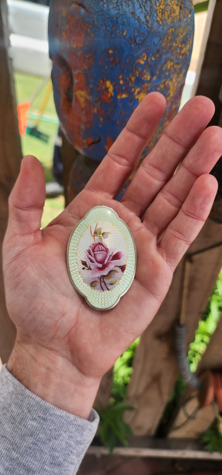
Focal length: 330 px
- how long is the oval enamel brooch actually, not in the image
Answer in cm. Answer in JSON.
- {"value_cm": 6.2}
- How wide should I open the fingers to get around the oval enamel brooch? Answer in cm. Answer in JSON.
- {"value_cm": 4.1}
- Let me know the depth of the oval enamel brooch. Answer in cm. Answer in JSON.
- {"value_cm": 19.8}
